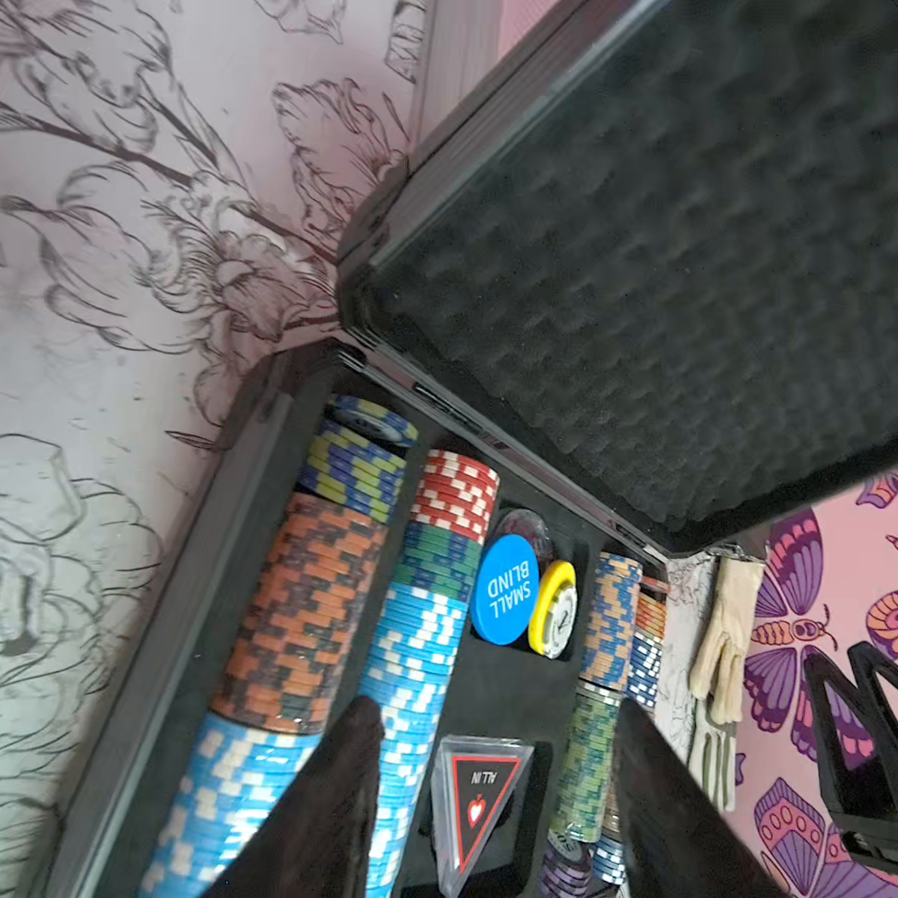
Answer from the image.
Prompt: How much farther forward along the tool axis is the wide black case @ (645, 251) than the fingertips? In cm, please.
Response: The fingertips would draw level with the wide black case after a forward move of 15.7 centimeters.

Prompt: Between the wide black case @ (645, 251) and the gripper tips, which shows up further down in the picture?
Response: In the picture, the gripper tips appear further down.

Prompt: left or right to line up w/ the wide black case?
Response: Relative to the end effector, the wide black case falls on the right.

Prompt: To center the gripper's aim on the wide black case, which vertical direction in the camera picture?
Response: For the jaws to point directly at the wide black case, the camera frame direction is up.

